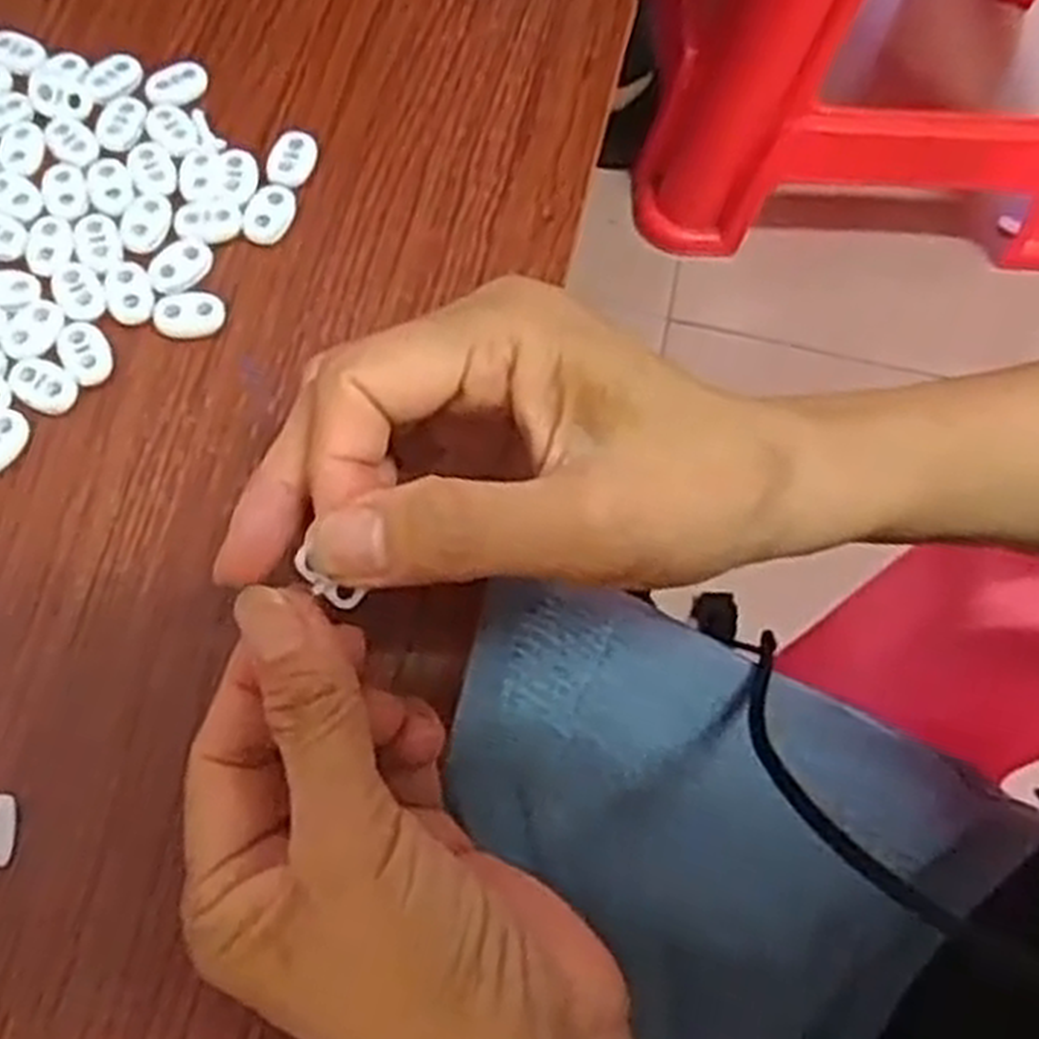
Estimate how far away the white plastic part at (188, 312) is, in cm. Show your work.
Edge pixels: (152, 315), (226, 315)
Physical size ≈ 2.4 cm
Size in the image = 226 - 152 = 74 px
Focal length ≈ 1130 px
Depth = focal length · physical size / size in the image = 1130 · 2.4 / 74 = 36.6 cm
